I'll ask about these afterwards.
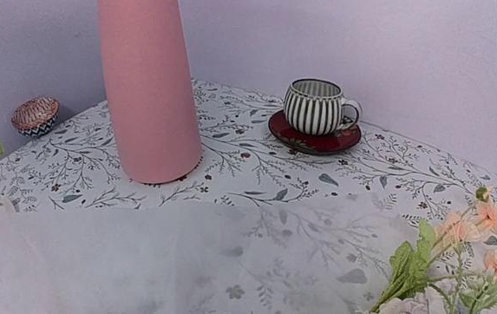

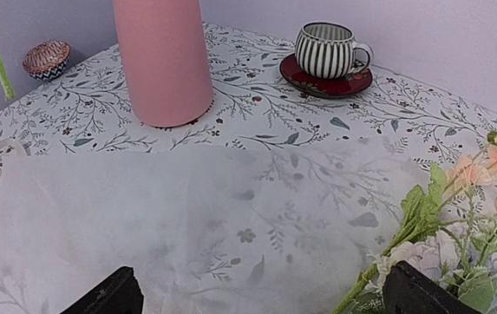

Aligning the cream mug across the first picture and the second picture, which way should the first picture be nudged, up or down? up
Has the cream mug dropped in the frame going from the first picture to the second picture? no
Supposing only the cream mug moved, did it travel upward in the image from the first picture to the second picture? yes
